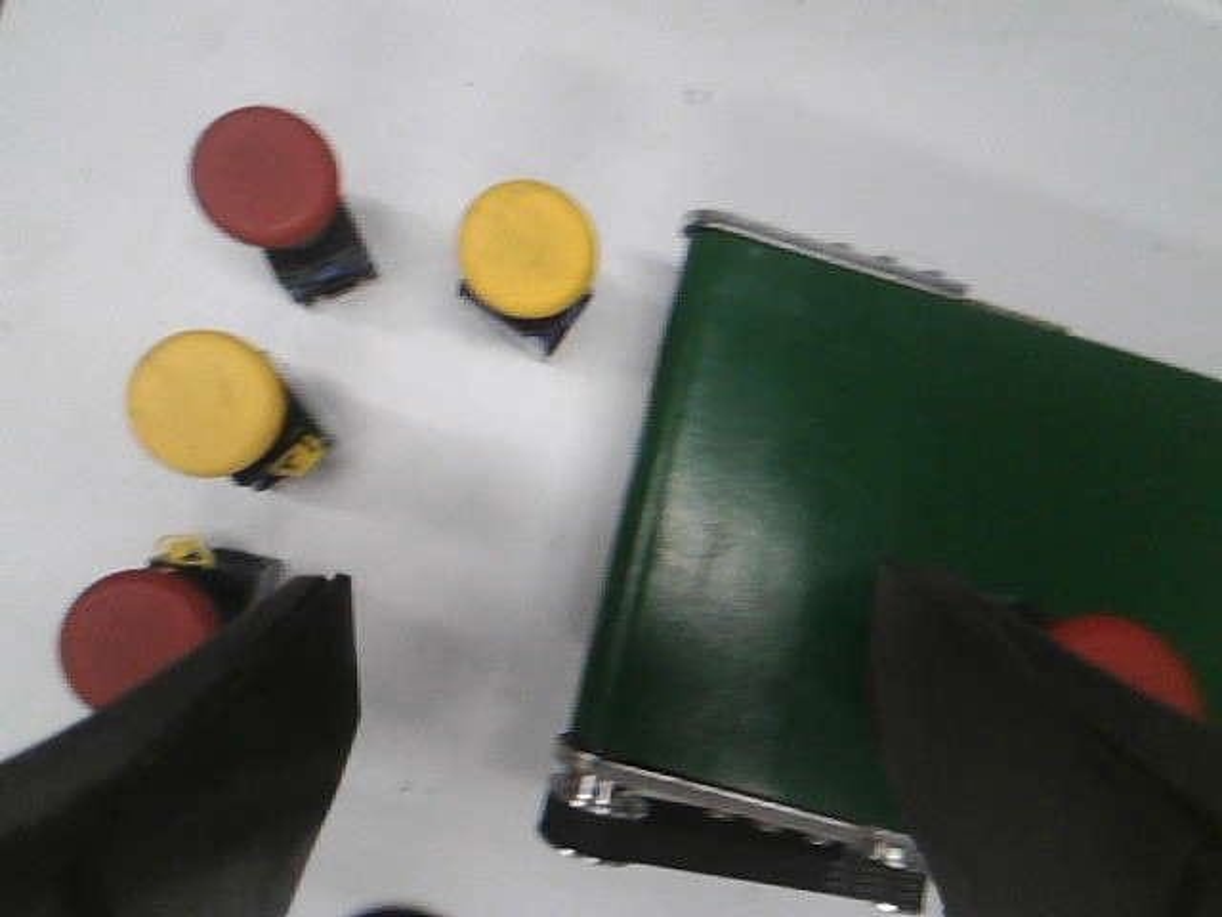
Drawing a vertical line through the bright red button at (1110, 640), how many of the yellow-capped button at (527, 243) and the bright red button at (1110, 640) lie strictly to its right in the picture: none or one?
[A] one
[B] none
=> B
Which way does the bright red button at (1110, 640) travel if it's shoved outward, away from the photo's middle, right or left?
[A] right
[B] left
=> A
